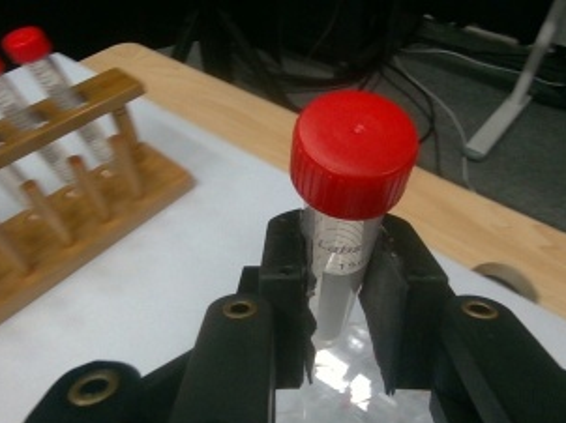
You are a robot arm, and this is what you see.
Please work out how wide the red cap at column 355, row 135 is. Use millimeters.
16 mm
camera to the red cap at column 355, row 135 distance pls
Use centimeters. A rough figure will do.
5 cm
